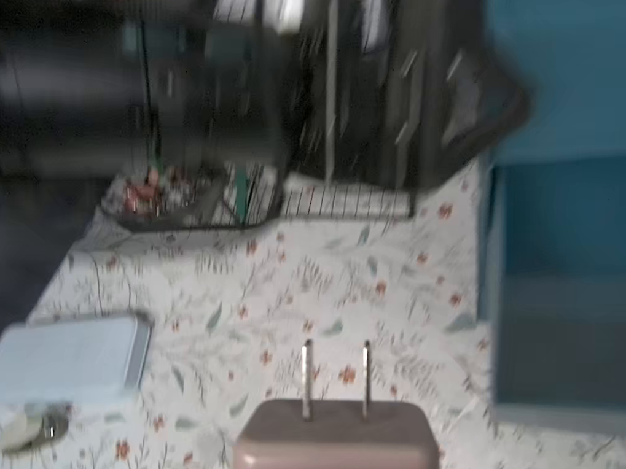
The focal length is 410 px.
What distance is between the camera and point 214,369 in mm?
464

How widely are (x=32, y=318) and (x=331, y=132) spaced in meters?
0.605

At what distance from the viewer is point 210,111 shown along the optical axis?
15.1 centimetres

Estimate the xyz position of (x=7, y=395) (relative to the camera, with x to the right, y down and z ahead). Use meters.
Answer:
(-0.360, 0.180, 0.507)

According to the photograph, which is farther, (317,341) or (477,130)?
(317,341)

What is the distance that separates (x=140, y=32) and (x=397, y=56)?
0.084 metres

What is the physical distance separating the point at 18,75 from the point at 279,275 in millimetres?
380

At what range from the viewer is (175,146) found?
0.490 feet

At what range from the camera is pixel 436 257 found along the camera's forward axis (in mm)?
442

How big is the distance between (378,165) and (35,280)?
0.610m

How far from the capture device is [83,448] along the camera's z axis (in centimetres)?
46.8

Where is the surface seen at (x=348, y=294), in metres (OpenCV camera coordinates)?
(0.041, 0.063, 0.454)

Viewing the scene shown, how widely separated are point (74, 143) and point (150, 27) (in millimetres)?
42

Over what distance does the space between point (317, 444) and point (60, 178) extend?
12.1cm

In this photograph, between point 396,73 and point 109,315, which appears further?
point 109,315

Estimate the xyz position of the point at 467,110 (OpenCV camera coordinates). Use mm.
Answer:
(56, -41, 149)

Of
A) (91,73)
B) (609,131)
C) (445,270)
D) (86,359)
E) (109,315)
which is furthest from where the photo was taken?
(109,315)

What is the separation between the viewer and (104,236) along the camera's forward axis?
25.05 inches

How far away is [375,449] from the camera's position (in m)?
0.069

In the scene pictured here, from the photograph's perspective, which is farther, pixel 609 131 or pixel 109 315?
pixel 109 315

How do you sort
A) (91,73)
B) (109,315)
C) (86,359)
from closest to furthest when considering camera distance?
1. (91,73)
2. (86,359)
3. (109,315)

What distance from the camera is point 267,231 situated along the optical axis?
53.9 cm

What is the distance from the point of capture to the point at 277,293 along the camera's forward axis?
48.7 cm
